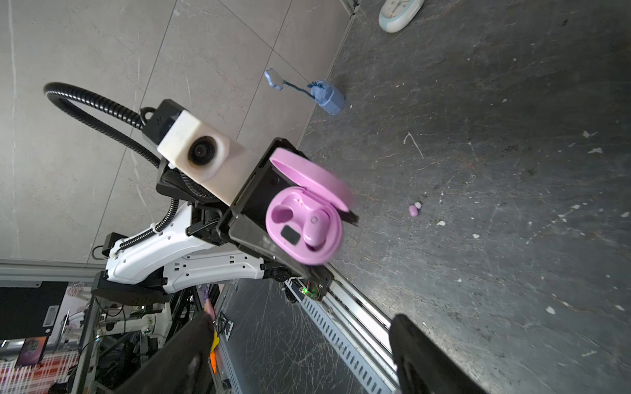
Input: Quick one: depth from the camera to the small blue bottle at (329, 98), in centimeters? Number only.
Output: 61
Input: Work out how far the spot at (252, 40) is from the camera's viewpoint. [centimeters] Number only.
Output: 64
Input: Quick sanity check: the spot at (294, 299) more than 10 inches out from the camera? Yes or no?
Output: yes
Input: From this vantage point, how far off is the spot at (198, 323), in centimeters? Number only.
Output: 8
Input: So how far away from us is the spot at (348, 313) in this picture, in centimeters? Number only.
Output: 48
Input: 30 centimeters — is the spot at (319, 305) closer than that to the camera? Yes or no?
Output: no
